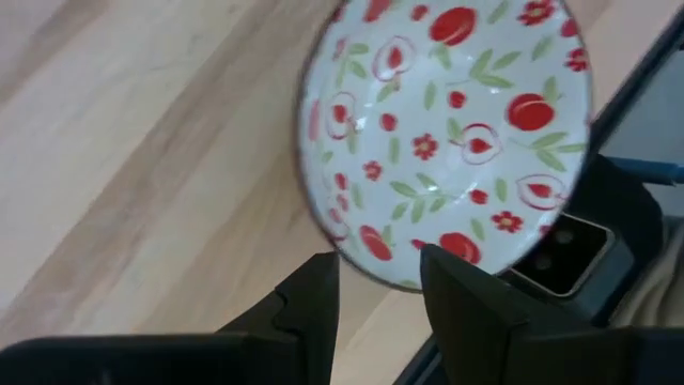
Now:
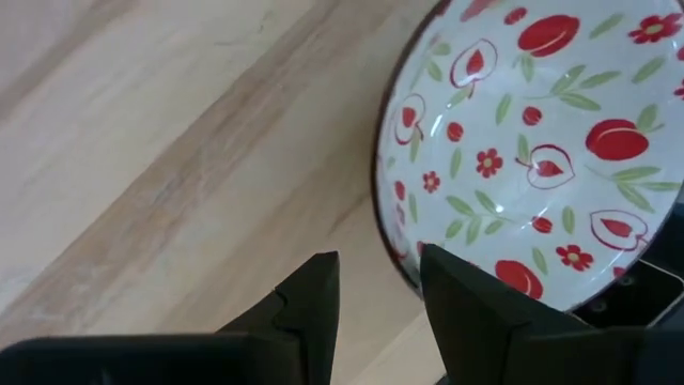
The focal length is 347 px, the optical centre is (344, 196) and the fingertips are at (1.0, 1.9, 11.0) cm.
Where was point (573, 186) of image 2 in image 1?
[501, 158]
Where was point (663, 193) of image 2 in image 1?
[571, 153]
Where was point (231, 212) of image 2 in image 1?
[189, 222]
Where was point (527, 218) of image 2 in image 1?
[465, 193]
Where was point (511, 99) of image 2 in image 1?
[436, 87]
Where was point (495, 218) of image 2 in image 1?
[437, 197]
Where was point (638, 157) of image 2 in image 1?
[549, 125]
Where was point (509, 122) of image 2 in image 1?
[437, 107]
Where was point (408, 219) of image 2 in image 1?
[352, 206]
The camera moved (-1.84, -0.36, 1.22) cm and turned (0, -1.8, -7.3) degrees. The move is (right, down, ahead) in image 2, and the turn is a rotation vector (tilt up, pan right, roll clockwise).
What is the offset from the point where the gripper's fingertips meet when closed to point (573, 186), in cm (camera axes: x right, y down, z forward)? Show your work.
Same point in image 1: (501, 158)
Lens distortion: small
Corrected for the turn = (501, 158) rotated by (0, 1.8, 7.3) degrees = (518, 179)
Parallax in x = 518 - 573 = -55 px
Pixels from centre = 518 - 344 = 174 px
Depth = (focal length × move right - pixels from centre × move ahead) / parallax = (347 × (-1.84) - 174 × 1.22) / (-55) = (-638.48 - 212.28) / (-55) = -850.76 / (-55) = 15.5 cm
Right of the camera = (x - centre x) × depth / focal length = (573 - 344) × 15.5 / 347 = 10.2 cm
Down from the camera = (y - centre y) × depth / focal length = (186 - 196) × 15.5 / 347 = -0.4 cm
From the fingertips = (right, down, depth) - fingertips = (10.2, -0.4, 15.5) - (1.0, 1.9, 11.0) = (9.2, -2.3, 4.5) cm
If I closed now, would that point be between the fingertips? no
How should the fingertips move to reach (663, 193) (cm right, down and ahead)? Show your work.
Same point in image 1: (571, 153)
Lens distortion: small
Corrected for the turn = (571, 153) rotated by (0, 1.8, 7.3) degrees = (591, 183)
Parallax in x = 591 - 663 = -72 px
Pixels from centre = 591 - 344 = 247 px
Depth = (focal length × move right - pixels from centre × move ahead) / parallax = (347 × (-1.84) - 247 × 1.22) / (-72) = (-638.48 - 301.34) / (-72) = -939.82 / (-72) = 13.1 cm
Right of the camera ≈ 12.2 cm
Down from the camera ≈ -0.1 cm
From the fingertips = (right, down, depth) - fingertips = (12.2, -0.1, 13.1) - (1.0, 1.9, 11.0) = (11.2, -2.0, 2.1) cm
If I closed now, would that point be between the fingertips? no
